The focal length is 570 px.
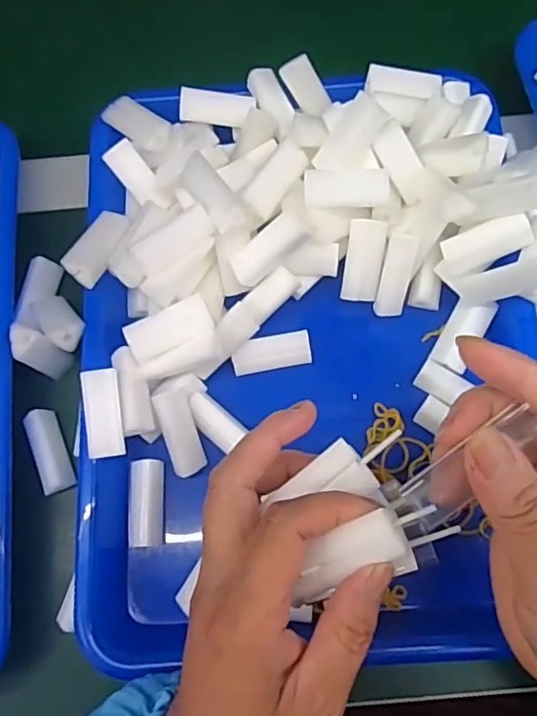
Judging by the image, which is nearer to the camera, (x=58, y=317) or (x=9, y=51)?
(x=58, y=317)

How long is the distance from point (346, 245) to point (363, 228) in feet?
0.044

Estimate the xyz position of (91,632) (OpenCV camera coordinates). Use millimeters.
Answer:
(-85, 132, 275)

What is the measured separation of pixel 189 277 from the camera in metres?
0.315

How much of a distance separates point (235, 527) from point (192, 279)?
6.06 inches

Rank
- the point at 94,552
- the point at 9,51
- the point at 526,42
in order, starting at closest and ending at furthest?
1. the point at 94,552
2. the point at 526,42
3. the point at 9,51

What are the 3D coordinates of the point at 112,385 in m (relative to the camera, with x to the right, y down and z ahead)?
(-0.081, 0.014, 0.299)

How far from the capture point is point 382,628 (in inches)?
11.34

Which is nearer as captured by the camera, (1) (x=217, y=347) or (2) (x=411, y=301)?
(1) (x=217, y=347)

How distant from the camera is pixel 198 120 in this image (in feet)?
1.156

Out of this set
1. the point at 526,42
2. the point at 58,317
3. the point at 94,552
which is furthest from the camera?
the point at 526,42

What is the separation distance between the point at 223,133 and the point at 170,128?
0.121 feet

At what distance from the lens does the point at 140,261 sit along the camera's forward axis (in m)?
0.297

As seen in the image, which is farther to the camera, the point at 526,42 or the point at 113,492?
the point at 526,42

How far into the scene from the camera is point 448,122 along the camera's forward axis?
1.096 feet

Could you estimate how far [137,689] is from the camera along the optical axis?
242 mm

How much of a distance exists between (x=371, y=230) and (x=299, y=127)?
0.233ft

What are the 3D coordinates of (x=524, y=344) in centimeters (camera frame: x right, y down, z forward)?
(13.9, -0.7, 30.6)

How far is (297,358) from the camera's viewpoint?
33.1 cm

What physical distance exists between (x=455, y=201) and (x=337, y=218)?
6.3 cm

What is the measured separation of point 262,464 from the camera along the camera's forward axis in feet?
0.707

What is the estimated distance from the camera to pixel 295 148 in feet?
1.052

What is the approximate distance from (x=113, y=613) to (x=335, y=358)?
0.596ft
